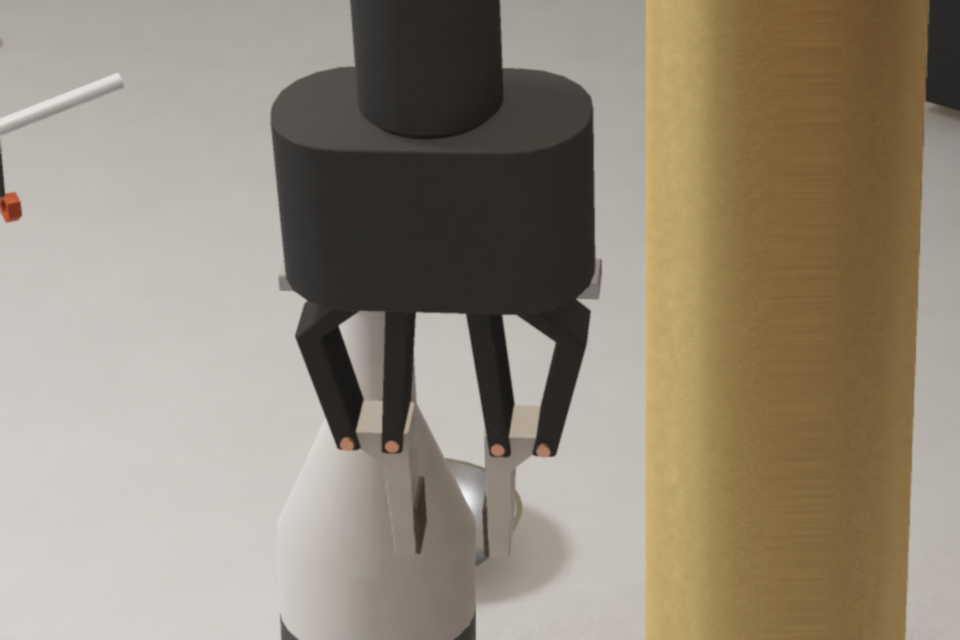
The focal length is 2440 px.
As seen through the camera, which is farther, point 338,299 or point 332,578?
point 332,578

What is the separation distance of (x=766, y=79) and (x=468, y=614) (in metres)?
0.58

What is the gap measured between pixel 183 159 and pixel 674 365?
1.41 meters

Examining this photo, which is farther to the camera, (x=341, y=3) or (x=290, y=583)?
(x=341, y=3)

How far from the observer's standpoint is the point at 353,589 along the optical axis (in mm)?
903

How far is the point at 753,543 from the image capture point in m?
0.40

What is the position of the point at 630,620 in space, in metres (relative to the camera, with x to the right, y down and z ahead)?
(0.075, 0.150, 1.218)

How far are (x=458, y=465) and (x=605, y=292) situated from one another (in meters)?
0.30

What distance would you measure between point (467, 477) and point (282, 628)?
0.37m

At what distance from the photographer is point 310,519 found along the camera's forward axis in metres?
0.91

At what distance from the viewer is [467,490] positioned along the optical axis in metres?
1.30

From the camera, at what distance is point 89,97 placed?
1.04 m

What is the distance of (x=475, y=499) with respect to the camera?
1.30 m

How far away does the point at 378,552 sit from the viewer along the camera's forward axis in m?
0.90

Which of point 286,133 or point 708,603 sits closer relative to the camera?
point 708,603

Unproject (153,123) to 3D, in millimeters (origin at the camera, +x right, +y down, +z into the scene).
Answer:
(-246, -148, 1844)

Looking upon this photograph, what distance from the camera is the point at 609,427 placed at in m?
1.40
